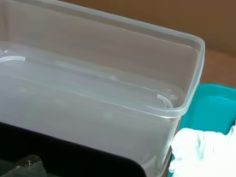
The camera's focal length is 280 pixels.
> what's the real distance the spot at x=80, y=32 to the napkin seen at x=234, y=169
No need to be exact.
12 inches
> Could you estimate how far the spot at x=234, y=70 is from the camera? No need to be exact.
20 inches
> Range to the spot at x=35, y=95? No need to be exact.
12 inches
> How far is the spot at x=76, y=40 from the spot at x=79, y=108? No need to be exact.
7 inches
